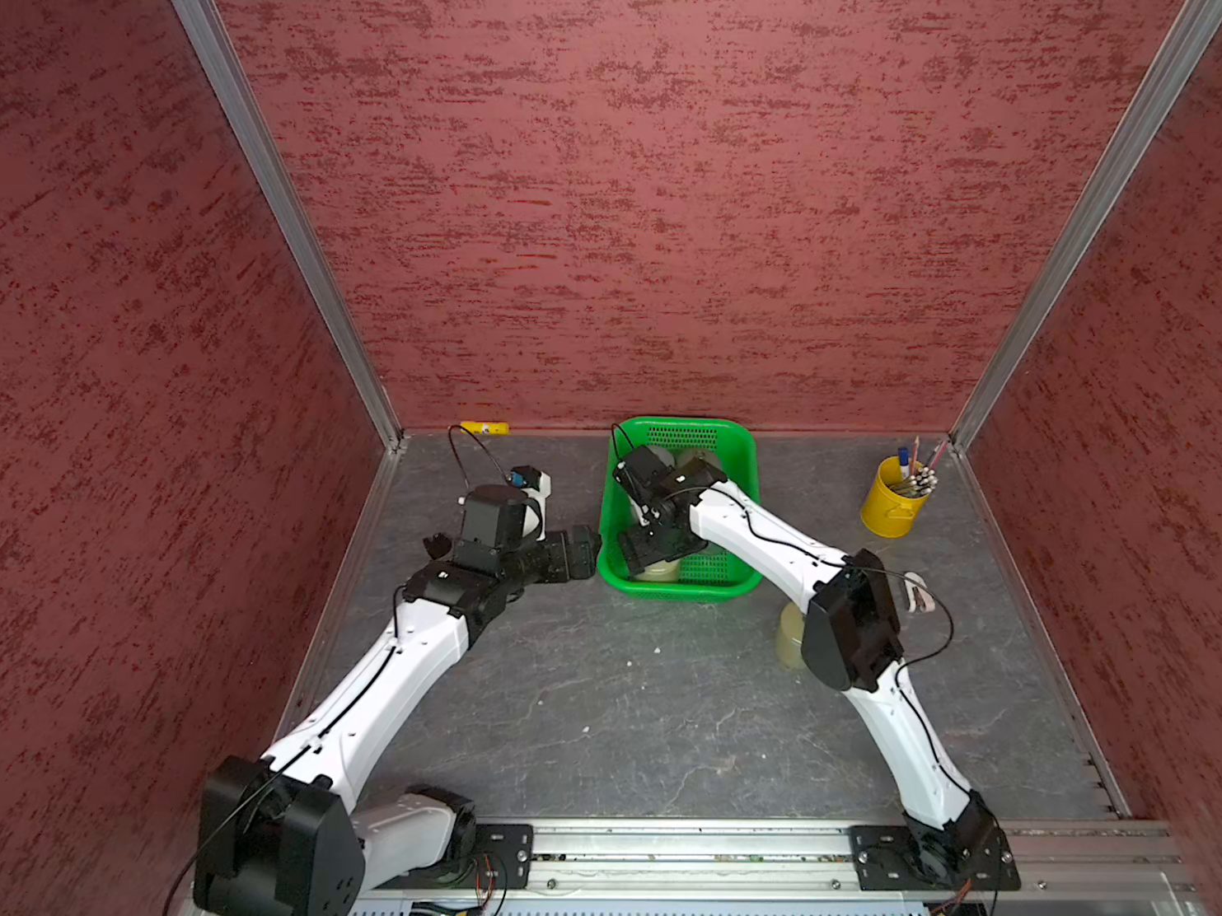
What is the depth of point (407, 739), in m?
0.850
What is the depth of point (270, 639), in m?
0.886
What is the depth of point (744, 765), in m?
0.831
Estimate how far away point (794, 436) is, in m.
1.248
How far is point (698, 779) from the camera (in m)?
0.819
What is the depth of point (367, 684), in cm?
47.8
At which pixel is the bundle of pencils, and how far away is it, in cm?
(916, 479), 94.1 cm
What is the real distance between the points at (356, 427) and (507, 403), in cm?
28.9
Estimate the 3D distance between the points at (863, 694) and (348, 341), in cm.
100.0
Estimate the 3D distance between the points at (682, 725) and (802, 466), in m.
0.566
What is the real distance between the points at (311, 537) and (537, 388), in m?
0.476
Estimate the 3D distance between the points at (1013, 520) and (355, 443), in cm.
124.8
